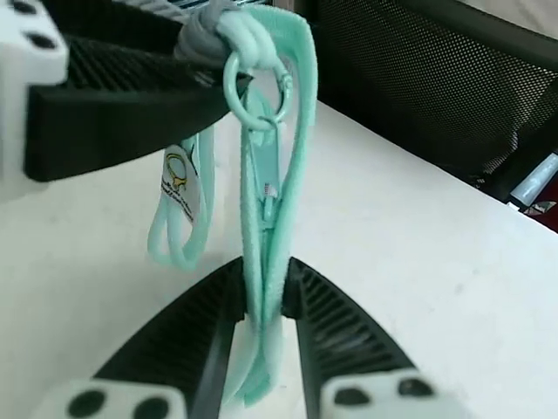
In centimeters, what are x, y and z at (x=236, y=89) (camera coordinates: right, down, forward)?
(-1.5, -3.5, 11.5)

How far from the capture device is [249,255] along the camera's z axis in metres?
0.11

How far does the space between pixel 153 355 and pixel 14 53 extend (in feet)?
0.21

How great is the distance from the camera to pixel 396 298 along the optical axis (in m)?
0.35

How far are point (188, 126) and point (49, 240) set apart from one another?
270 mm

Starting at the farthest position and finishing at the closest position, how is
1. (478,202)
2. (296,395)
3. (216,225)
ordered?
(478,202)
(216,225)
(296,395)

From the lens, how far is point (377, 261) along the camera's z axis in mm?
371

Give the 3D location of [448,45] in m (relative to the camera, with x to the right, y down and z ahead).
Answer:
(0.191, -0.196, 0.473)

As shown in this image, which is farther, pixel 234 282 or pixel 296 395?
pixel 296 395

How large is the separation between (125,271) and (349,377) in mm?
270

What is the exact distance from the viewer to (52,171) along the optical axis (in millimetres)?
83

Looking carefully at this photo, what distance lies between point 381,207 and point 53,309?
307mm

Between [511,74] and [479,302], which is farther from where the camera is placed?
[511,74]

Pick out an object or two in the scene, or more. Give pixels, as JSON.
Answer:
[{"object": "mint ring", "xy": [257, 86]}]

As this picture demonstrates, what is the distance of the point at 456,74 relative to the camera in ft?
1.63

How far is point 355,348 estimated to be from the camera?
0.09 metres

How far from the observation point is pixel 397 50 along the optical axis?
20.43 inches

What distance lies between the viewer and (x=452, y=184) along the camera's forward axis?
1.518 feet
